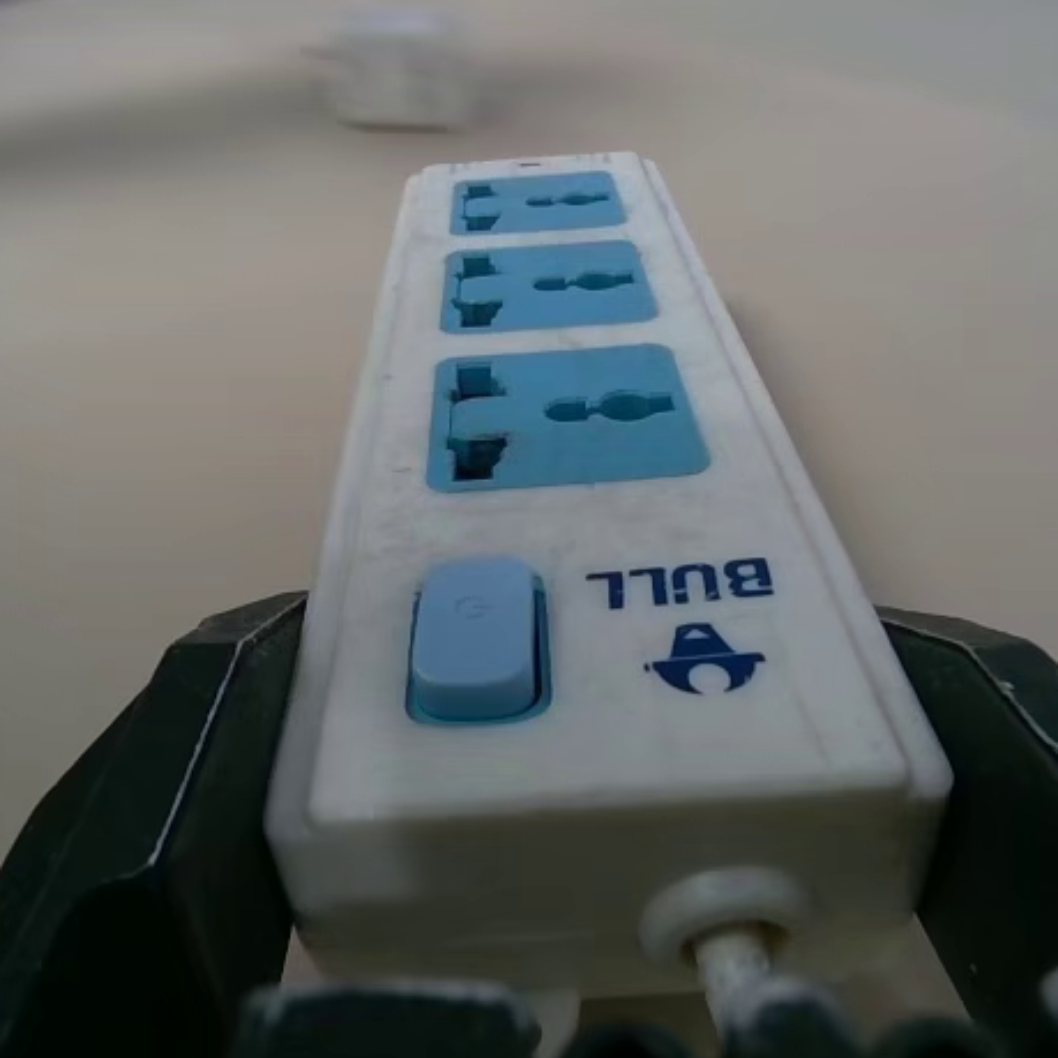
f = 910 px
Q1. how wide would u say the power strip is
Give it in mm.
A1. About 52 mm, judging by the image.

